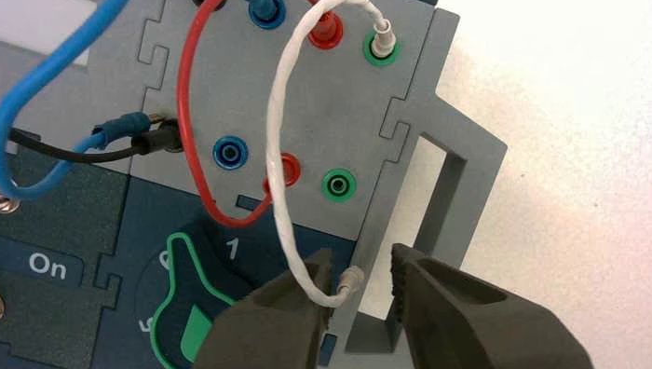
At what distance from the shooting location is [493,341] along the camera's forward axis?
7.2 cm

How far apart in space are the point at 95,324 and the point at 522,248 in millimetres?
249

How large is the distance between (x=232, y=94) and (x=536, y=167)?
19.6cm

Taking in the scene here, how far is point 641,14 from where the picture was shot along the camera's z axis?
9.15 inches

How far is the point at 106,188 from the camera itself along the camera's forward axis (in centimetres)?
16.7

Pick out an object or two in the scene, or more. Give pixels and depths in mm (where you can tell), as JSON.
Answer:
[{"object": "free green socket", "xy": [339, 185], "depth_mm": 164}, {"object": "white wire", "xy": [277, 125]}]

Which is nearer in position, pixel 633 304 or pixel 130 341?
pixel 130 341

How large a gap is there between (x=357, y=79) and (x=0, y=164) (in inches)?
4.59

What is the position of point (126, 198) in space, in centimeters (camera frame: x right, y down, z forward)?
(-8.4, 0.6, 16.8)

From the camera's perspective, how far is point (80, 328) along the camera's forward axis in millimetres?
179

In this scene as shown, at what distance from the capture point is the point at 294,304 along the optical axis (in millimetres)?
90

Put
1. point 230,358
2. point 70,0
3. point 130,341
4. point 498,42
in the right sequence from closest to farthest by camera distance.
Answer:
point 230,358, point 70,0, point 130,341, point 498,42

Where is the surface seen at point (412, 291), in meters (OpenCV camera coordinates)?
(0.025, 0.031, 0.112)

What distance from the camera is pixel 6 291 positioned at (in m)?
0.177

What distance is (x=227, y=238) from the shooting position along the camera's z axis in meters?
0.170

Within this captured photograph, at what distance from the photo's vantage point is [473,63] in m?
0.239

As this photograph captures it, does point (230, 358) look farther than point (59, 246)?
No

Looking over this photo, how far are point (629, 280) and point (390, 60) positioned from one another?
24.1 cm
